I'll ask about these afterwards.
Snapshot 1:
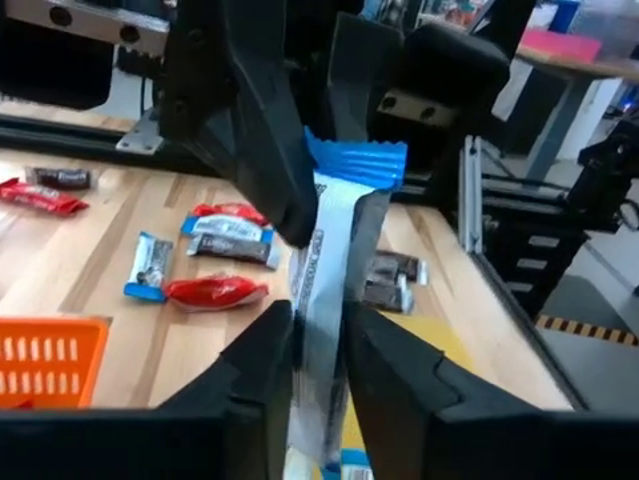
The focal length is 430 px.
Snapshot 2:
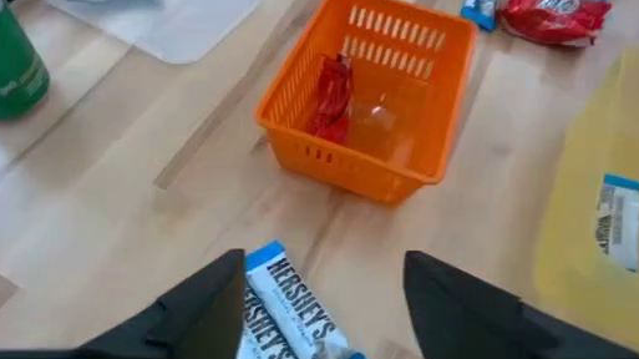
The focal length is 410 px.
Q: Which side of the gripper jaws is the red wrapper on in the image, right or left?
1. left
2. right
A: 2
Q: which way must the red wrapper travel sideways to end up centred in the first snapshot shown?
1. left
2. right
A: 2
